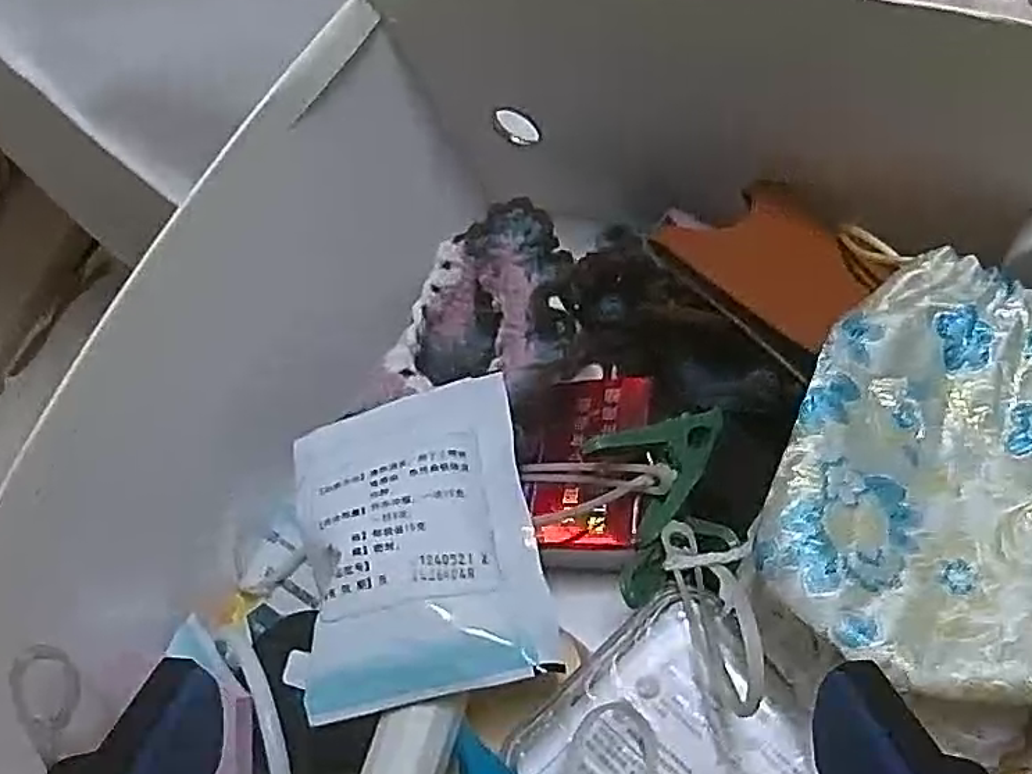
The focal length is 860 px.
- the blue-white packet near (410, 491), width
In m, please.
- 0.057 metres
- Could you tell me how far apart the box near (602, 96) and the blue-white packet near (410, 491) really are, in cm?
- 13.5 centimetres
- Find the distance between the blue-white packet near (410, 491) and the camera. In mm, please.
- 223 millimetres
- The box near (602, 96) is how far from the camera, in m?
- 0.251 metres
